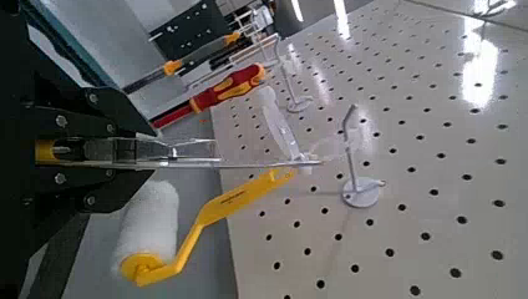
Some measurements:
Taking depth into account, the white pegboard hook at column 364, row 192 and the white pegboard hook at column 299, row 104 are 175 mm apart.
